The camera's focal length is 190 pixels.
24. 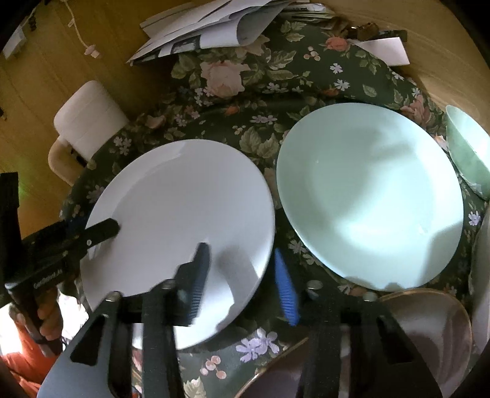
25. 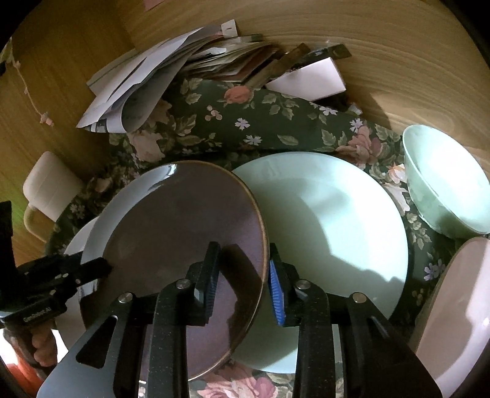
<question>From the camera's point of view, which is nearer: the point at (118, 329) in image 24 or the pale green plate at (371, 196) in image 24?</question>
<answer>point at (118, 329) in image 24</answer>
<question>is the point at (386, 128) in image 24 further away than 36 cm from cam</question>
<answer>no</answer>
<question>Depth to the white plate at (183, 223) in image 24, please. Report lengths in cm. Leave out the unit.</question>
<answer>15.1</answer>
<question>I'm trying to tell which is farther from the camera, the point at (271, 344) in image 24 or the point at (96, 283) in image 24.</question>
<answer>point at (96, 283) in image 24</answer>
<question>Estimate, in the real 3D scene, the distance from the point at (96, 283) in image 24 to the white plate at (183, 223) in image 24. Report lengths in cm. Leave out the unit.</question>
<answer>11.3</answer>
